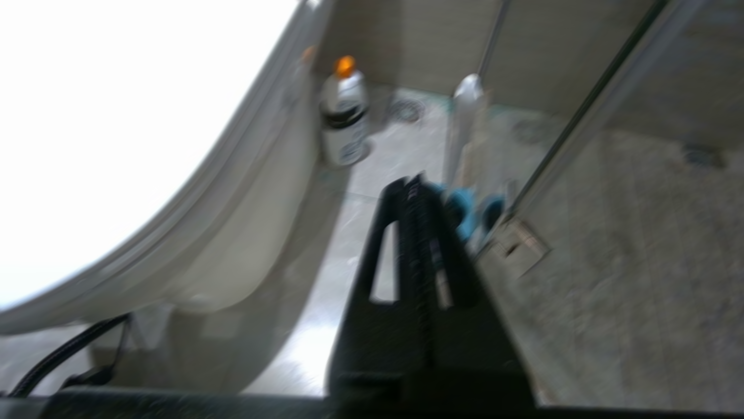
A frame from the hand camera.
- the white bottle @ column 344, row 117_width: 0.085 m
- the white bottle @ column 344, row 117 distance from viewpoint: 0.708 m
